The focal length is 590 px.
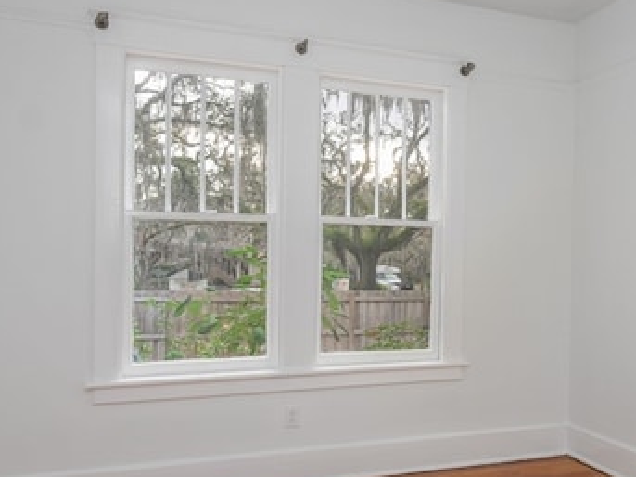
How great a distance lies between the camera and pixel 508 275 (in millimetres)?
3647

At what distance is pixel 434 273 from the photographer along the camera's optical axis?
3.58 meters

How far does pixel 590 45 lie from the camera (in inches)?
146

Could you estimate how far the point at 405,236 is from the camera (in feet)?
11.6

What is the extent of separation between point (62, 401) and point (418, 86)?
101 inches

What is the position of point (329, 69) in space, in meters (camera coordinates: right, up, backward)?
(0.06, 0.93, -3.31)

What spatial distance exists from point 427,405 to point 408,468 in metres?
0.38

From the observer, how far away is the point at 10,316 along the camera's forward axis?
9.15 ft

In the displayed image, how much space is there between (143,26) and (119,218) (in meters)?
0.96

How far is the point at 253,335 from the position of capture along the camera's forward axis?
3.25 m

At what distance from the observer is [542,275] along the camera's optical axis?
3.73 m

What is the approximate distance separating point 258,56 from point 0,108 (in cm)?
127

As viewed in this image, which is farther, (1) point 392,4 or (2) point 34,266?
(1) point 392,4

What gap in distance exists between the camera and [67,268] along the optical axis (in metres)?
2.88

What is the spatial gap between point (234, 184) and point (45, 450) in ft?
5.29

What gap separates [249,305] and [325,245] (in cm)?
55

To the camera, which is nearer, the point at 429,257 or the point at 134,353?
the point at 134,353

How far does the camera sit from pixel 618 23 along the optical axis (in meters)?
3.49

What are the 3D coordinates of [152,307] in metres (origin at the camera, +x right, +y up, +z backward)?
(-0.86, -0.36, -3.09)

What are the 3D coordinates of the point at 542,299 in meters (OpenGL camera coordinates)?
(1.44, -0.40, -3.72)
